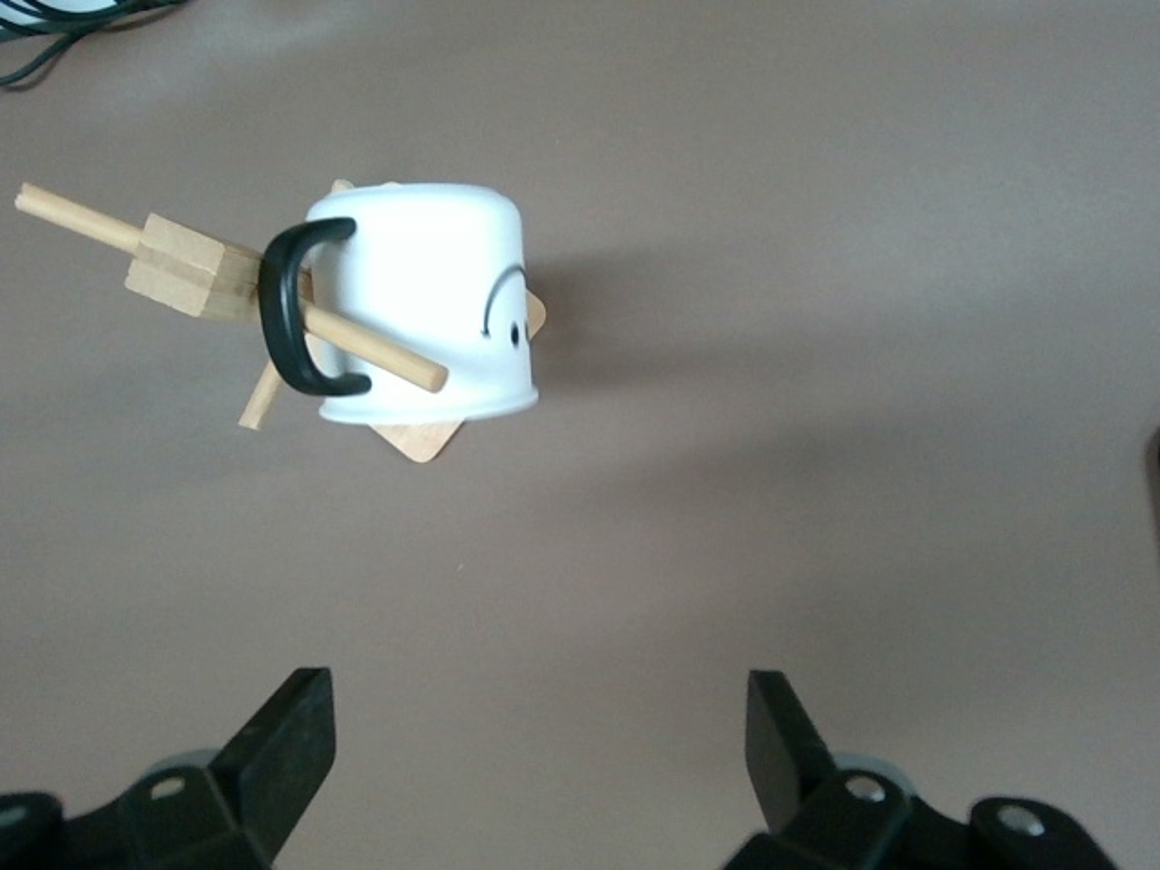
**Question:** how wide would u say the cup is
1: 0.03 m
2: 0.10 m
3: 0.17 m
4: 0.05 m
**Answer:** 2

